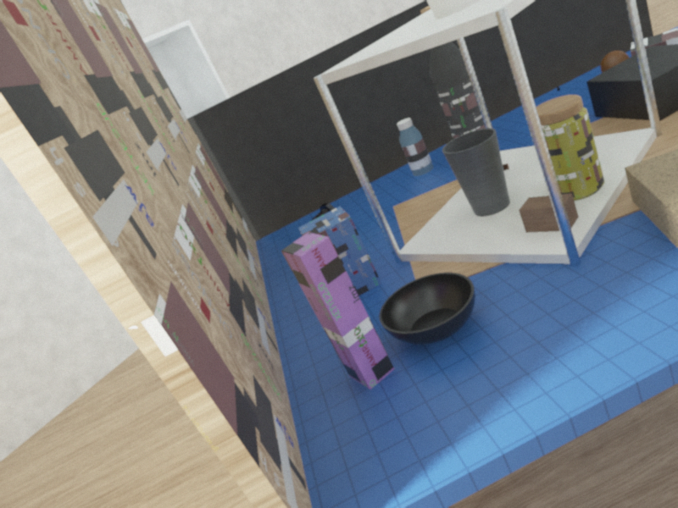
The box located at 338,308 is at a depth of 22.5 inches.
The distance between the camera and the bowl located at 429,308 comes out to 27.0 inches.
The z-distance from the camera to the jar located at 571,146 is 27.7 inches.
Measured from the camera, the spot at pixel 514,199 is 32.6 inches away.
The spot at pixel 461,296 appears at a camera distance of 26.1 inches.
The z-distance from the camera to the spot at pixel 175,505 is 66.4 inches.
From the lens, the spot at pixel 601,185 is about 28.9 inches away.
